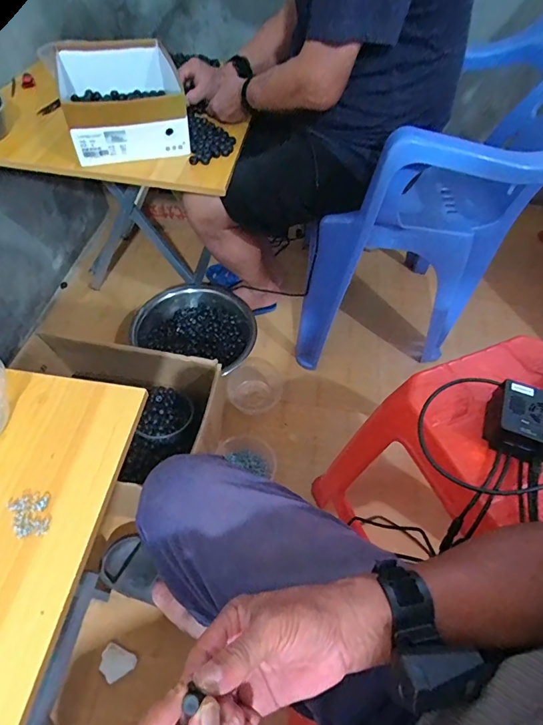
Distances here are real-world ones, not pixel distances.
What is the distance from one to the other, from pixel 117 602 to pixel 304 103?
0.92 m

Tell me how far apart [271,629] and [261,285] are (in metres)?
0.88

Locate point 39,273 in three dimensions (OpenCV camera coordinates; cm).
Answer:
(-61.6, -23.6, 107.9)

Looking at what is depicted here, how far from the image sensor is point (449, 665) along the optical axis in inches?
11.17

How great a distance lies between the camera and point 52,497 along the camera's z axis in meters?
0.41

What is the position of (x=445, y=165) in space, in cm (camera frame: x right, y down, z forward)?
(26.3, -29.9, 61.6)

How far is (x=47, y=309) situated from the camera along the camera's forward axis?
1.13m

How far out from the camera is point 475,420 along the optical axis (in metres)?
0.52

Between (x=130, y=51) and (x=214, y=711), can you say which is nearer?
(x=214, y=711)

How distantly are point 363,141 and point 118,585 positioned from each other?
918 millimetres

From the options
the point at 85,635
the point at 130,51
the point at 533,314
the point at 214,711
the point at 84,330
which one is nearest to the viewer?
the point at 214,711

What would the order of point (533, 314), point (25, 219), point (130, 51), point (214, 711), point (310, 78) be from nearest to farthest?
point (214, 711) < point (310, 78) < point (130, 51) < point (25, 219) < point (533, 314)

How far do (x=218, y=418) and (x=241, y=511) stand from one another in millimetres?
565

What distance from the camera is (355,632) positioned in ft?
0.99

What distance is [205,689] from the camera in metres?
0.24

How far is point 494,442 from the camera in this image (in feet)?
1.59

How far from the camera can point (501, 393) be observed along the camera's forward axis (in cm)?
49.2

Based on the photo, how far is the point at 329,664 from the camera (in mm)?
292

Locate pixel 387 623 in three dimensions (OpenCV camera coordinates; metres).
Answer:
(0.088, 0.197, 0.308)

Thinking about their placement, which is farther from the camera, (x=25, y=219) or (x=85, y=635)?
(x=25, y=219)

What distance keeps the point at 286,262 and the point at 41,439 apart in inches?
37.83

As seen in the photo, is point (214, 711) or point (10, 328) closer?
point (214, 711)

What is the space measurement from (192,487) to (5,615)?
0.604 ft
